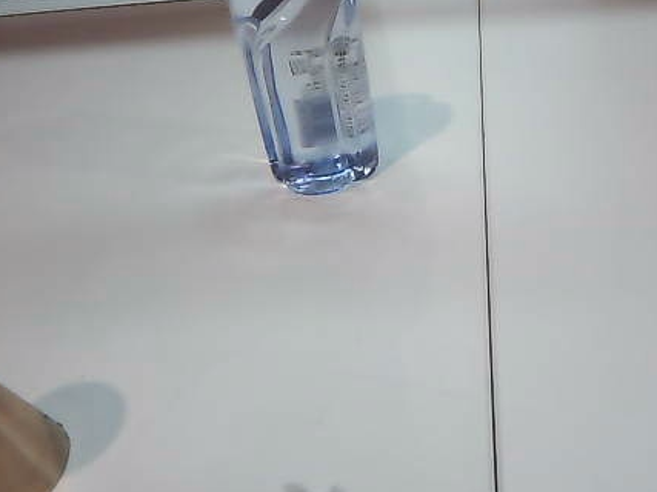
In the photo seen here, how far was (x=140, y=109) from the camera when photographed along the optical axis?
1.649 ft

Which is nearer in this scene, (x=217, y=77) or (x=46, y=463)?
(x=46, y=463)

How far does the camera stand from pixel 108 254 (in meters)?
0.37

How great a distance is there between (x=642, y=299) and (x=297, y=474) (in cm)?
15.4

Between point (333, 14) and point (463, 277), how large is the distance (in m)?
0.14

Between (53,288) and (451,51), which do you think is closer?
(53,288)

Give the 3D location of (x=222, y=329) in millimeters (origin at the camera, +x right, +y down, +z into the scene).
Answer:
(-45, 36, 306)

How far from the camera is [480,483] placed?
0.23 meters

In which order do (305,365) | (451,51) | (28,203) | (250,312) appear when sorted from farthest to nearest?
(451,51) → (28,203) → (250,312) → (305,365)

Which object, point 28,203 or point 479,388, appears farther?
point 28,203

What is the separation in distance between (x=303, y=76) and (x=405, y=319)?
0.426ft

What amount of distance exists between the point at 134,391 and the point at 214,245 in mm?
94

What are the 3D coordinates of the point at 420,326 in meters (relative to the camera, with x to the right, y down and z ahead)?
(0.038, 0.033, 0.286)

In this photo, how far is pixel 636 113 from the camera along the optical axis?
395 millimetres

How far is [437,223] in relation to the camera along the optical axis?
341mm

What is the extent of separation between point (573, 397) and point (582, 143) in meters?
0.18

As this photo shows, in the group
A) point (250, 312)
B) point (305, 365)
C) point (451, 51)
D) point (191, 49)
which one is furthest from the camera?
point (191, 49)

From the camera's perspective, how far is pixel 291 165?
37.5 centimetres

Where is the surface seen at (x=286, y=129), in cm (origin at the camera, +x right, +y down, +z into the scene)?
(-2.1, -6.0, 36.3)

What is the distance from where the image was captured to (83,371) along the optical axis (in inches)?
11.82

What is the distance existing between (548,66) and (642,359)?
0.869 ft

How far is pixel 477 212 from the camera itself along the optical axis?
342 mm

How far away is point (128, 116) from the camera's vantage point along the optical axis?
498mm
